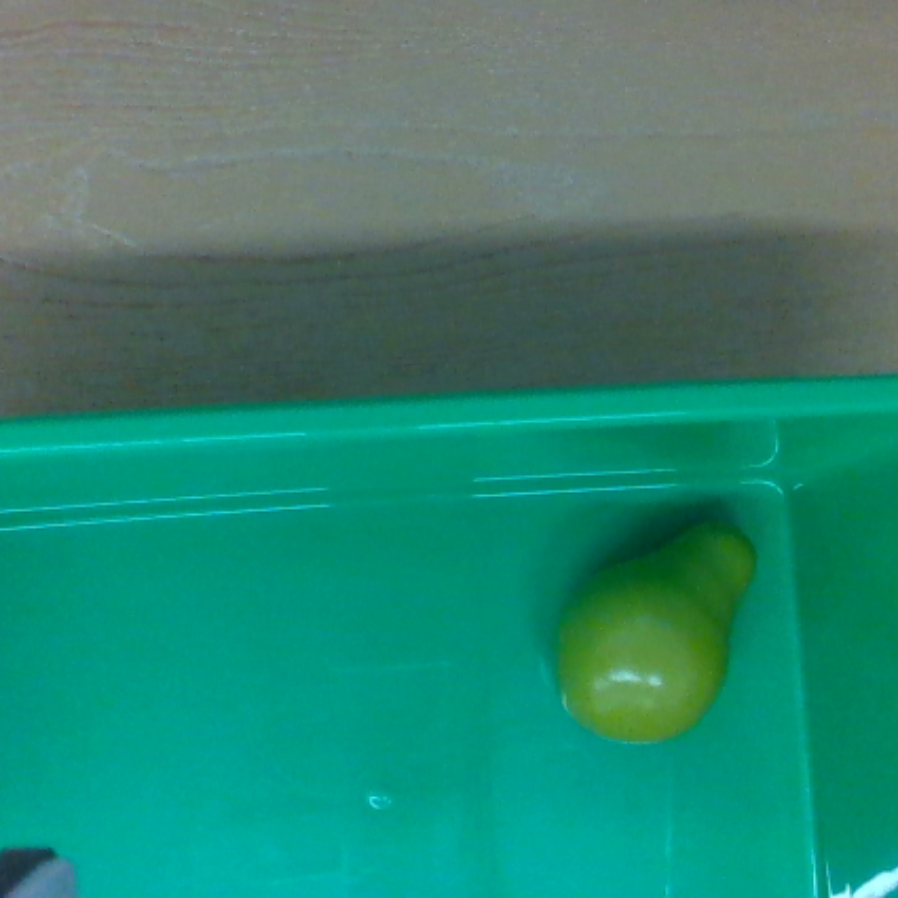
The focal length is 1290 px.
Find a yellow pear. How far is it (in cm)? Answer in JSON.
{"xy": [645, 632], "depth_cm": 45.8}
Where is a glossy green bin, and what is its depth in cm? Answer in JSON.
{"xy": [227, 653], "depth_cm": 50.4}
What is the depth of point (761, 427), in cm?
42.3
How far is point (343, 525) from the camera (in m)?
0.510
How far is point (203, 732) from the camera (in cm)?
50.2
